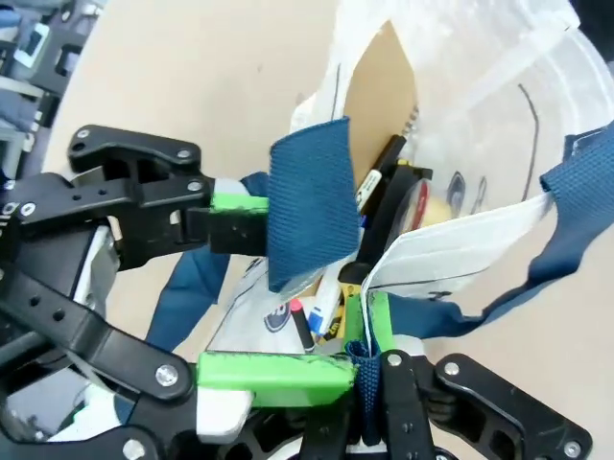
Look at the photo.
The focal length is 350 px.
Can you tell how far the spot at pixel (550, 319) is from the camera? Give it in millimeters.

About 288 millimeters.

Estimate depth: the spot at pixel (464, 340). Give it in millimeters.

That's 313 millimeters.

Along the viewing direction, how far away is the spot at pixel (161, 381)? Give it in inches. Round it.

The spot at pixel (161, 381) sits about 3 inches away.

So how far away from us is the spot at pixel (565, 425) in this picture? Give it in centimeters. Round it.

6 centimeters or so.

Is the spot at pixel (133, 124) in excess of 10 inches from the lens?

Yep.

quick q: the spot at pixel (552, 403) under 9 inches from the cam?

Nope.

